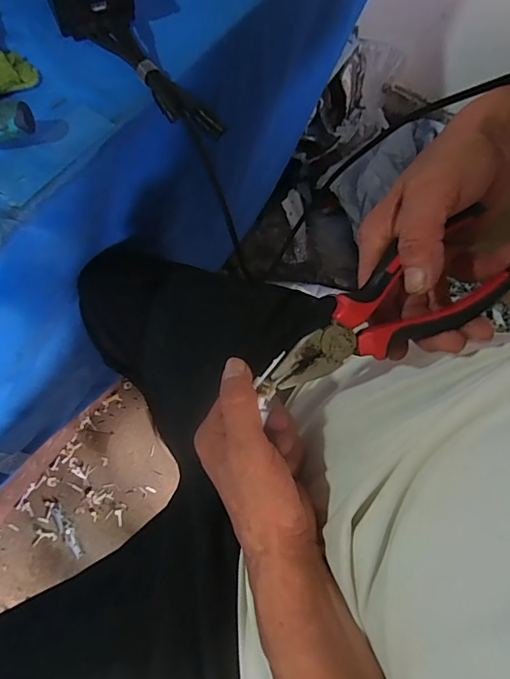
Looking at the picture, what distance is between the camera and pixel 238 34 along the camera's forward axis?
18.45 inches

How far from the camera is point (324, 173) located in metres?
0.966

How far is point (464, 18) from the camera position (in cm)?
75.7

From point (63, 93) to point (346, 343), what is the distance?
1.137 feet

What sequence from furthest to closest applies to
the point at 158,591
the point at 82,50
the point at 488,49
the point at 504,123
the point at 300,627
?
1. the point at 488,49
2. the point at 82,50
3. the point at 158,591
4. the point at 504,123
5. the point at 300,627

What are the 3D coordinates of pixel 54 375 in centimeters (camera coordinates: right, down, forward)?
(-28.3, 5.0, 62.0)

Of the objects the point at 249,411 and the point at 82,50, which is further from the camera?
the point at 82,50

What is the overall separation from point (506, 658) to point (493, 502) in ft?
0.205

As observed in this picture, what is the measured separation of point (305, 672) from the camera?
234 mm

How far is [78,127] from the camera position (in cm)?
39.1

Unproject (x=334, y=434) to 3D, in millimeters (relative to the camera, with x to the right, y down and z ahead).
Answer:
(52, 63, 306)

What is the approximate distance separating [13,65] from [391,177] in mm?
730

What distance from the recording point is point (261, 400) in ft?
0.910

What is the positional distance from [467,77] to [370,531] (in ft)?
2.906

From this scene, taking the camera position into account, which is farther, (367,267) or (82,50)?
(82,50)

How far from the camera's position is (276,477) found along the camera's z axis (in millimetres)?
258

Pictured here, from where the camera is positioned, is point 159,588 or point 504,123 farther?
point 159,588

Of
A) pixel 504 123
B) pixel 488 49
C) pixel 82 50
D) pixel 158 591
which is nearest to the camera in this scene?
pixel 504 123

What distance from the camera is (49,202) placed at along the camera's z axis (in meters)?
0.375

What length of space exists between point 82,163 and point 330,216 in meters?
0.697

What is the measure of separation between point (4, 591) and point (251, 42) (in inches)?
37.43

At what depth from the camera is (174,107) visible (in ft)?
1.334

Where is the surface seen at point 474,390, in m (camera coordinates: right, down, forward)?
(0.123, 0.029, 0.264)
